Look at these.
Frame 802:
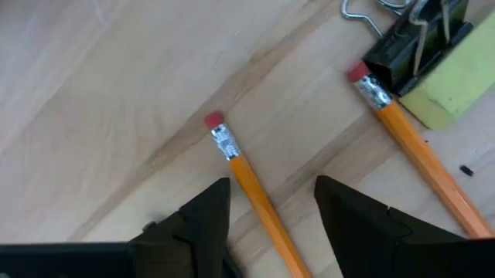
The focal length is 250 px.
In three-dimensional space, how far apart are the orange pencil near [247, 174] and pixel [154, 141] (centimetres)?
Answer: Best guess: 3.7 centimeters.
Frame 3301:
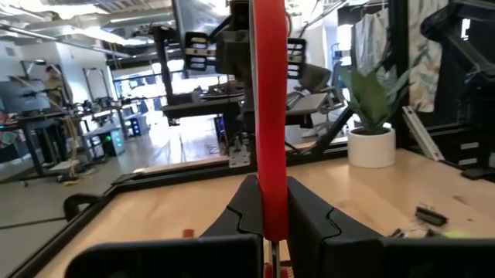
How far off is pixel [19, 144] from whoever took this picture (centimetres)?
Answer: 398.7 centimeters or so.
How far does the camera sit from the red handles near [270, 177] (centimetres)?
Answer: The red handles near [270, 177] sits about 8.6 centimeters away.
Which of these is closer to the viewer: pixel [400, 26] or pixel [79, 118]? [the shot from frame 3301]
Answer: pixel [400, 26]
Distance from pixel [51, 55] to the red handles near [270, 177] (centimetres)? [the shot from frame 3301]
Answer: About 535.4 centimeters, straight-line.
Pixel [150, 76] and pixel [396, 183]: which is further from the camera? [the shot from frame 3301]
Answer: Pixel [150, 76] is further away.
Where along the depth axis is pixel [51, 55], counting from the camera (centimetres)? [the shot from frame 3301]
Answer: Roughly 407.7 centimeters from the viewpoint.
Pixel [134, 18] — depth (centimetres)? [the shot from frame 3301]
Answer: It's 427.9 centimeters away.
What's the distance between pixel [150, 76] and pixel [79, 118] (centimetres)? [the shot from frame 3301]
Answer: Roughly 126.9 centimeters in a straight line.
